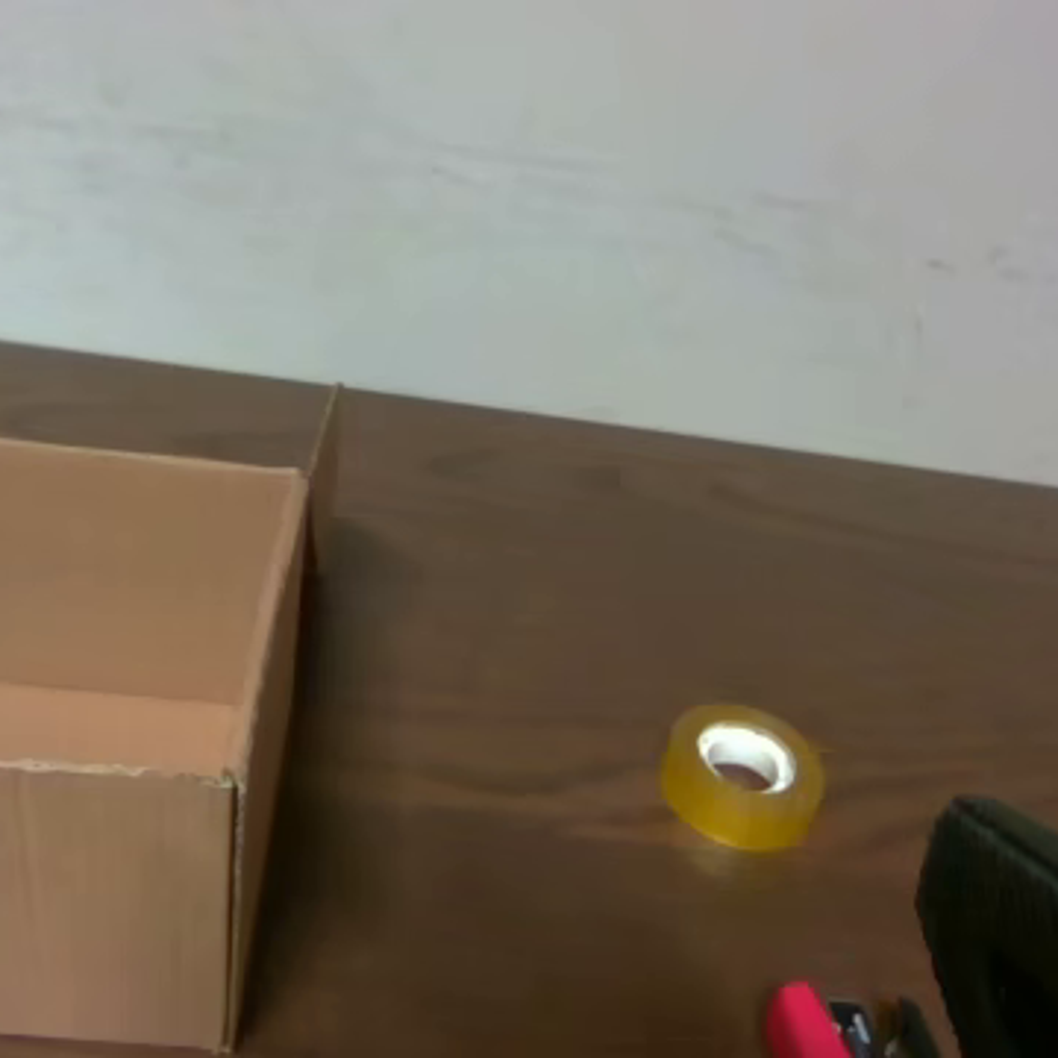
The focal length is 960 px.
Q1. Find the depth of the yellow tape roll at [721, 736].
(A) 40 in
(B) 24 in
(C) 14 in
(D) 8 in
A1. C

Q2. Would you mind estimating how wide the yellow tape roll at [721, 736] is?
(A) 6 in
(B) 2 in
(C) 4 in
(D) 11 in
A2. B

